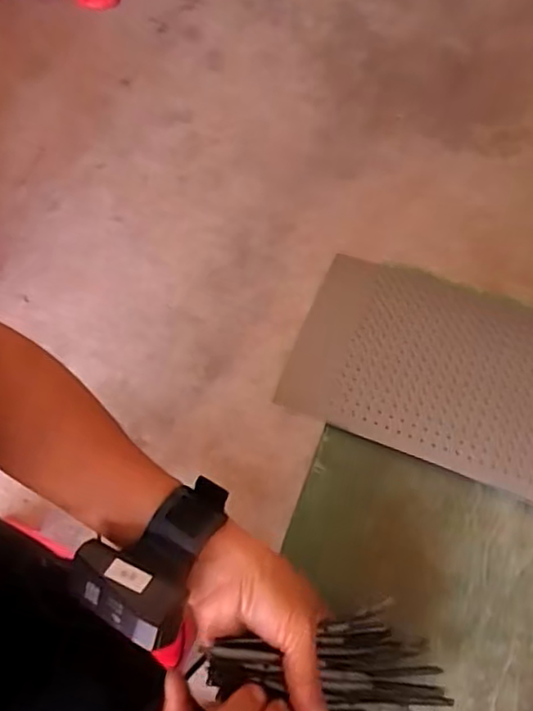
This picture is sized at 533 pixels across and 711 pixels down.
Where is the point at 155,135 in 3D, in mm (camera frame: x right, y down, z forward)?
(-233, -457, 1350)

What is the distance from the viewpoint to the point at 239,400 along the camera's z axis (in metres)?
1.135

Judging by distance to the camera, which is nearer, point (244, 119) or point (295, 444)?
point (295, 444)

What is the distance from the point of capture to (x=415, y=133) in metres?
1.407

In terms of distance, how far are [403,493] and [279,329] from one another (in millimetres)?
704

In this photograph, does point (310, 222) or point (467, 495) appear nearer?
point (467, 495)

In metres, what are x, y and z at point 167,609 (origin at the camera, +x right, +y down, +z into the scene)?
(-0.053, 0.134, 0.348)

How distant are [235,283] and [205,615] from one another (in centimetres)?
87.5

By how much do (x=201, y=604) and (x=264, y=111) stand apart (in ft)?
3.911

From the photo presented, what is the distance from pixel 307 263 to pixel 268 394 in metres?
0.267

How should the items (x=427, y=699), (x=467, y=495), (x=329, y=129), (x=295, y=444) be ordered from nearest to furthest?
(x=427, y=699) < (x=467, y=495) < (x=295, y=444) < (x=329, y=129)

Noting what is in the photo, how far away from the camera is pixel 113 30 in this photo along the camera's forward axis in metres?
1.435

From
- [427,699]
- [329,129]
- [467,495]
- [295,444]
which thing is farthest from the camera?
[329,129]

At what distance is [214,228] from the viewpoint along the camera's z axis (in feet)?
4.140

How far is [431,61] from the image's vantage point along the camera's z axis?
1455 mm

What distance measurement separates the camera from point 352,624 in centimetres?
39.7

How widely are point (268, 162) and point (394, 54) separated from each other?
415mm

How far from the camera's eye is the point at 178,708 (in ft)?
1.149

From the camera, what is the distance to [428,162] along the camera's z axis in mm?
1343

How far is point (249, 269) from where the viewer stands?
4.019 feet

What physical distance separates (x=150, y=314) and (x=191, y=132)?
436 millimetres

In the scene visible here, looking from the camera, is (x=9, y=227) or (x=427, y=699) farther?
(x=9, y=227)

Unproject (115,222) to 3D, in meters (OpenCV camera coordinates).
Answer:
(-0.292, -0.257, 1.247)
